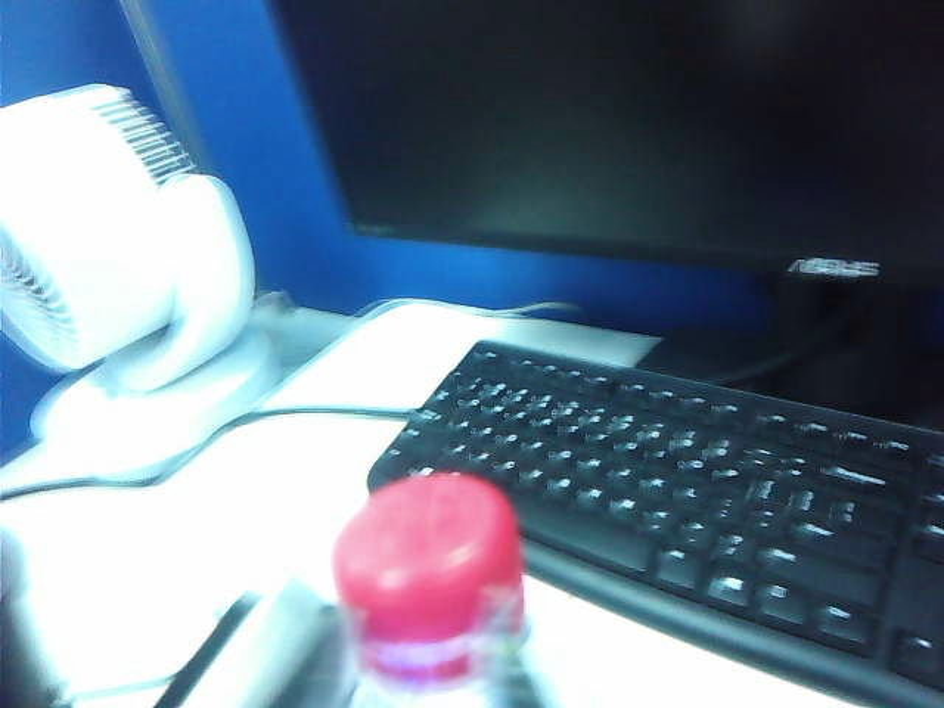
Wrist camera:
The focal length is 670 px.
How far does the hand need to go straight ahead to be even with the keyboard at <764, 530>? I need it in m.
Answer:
I'd say 0.176 metres.
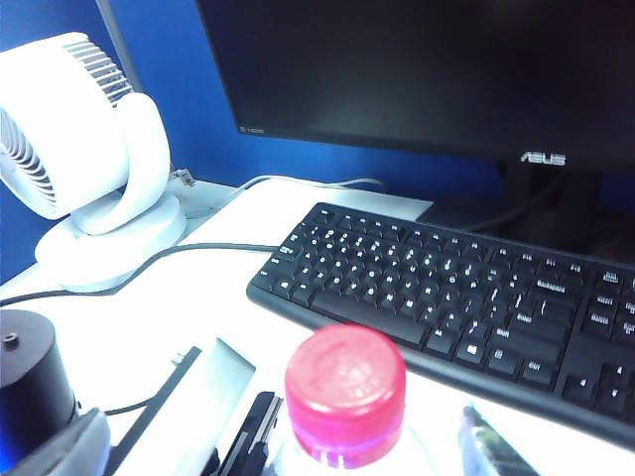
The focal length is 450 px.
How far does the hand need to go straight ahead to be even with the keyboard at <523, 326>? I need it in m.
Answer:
I'd say 0.204 metres.
